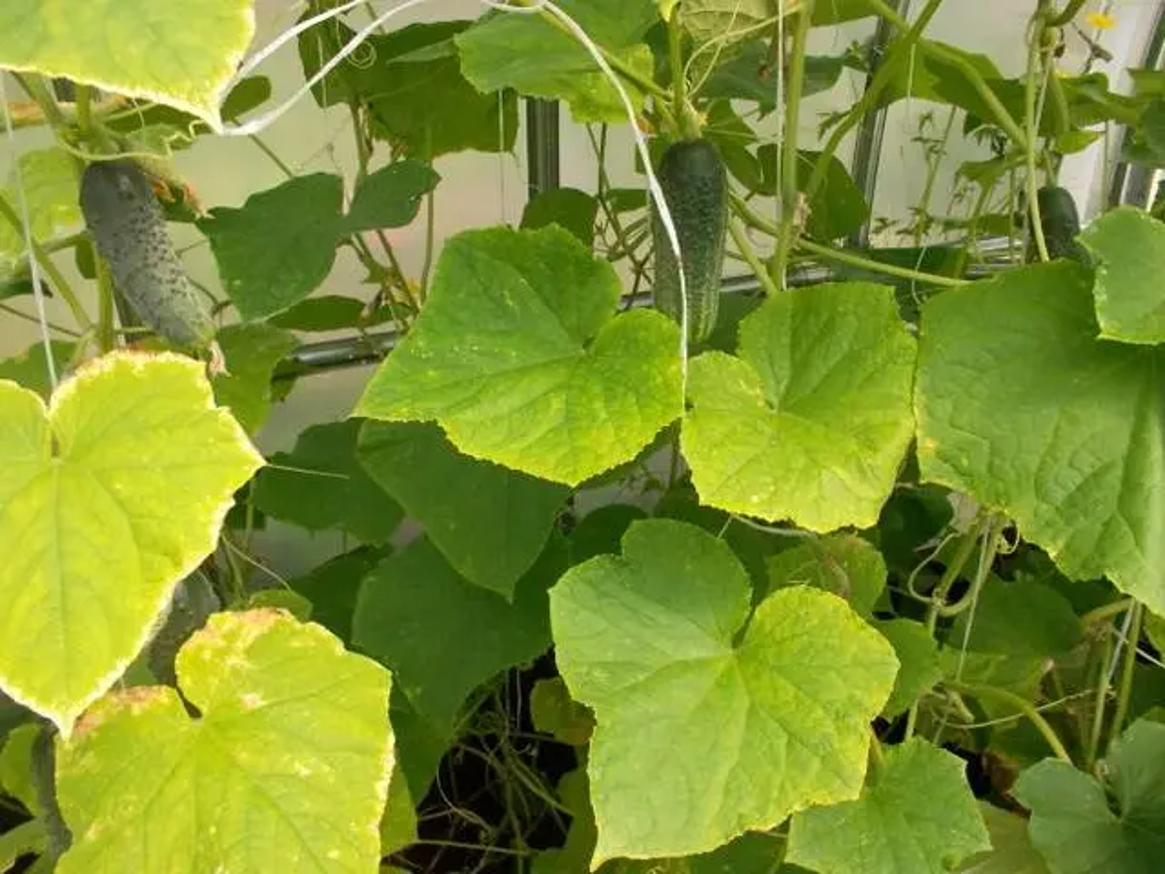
Does a 3 inches opening suffice to grasp the dark green cucumber at (x=694, y=233) across its width? (yes/no) -> yes
How wide is the green leaf at (x=710, y=694), so I know how far to open the claw? Round it. -> around 7 inches
The dark green cucumber at (x=694, y=233) — depth? Round it. -> around 38 inches
If you measured the dark green cucumber at (x=694, y=233) with a tape, what would you get along its longest side? Round it. -> around 4 inches
